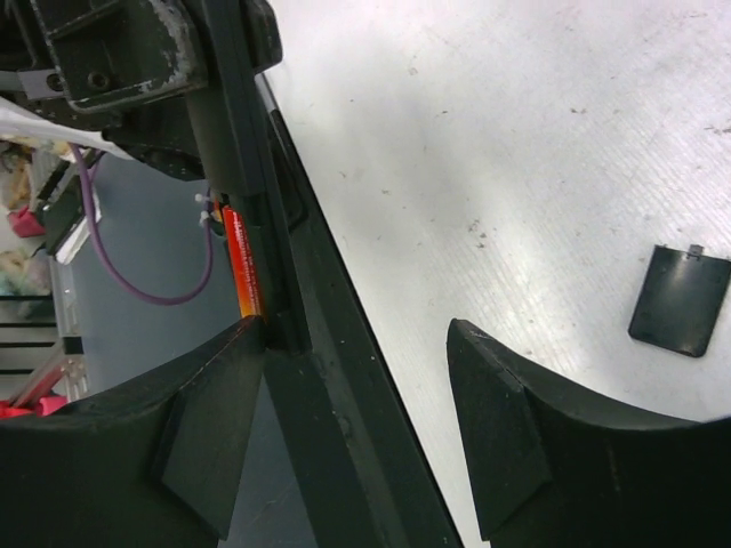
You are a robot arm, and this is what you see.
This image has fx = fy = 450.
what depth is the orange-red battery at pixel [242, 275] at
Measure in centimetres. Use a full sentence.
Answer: The orange-red battery at pixel [242, 275] has a depth from the camera of 14.2 cm.
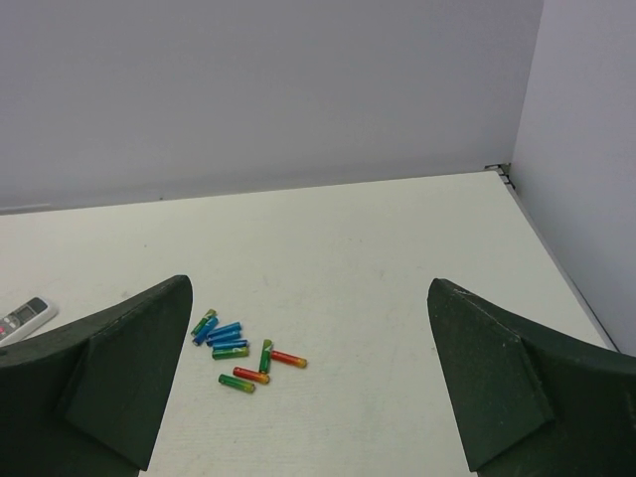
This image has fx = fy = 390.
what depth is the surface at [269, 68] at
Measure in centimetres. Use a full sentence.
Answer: The surface at [269, 68] has a depth from the camera of 64.5 cm.
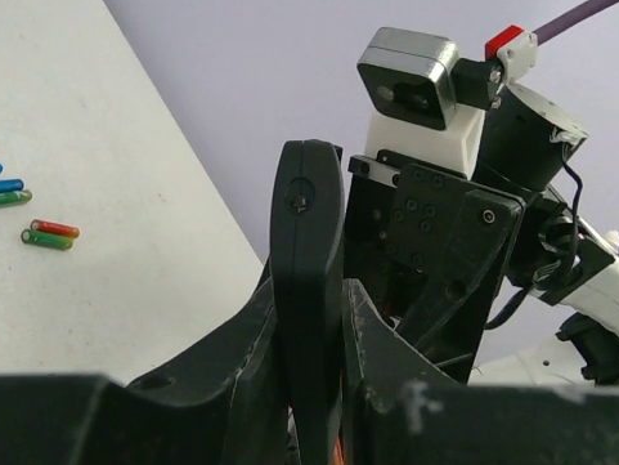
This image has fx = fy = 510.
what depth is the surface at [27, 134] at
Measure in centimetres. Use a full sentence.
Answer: The surface at [27, 134] has a depth from the camera of 48.8 cm.
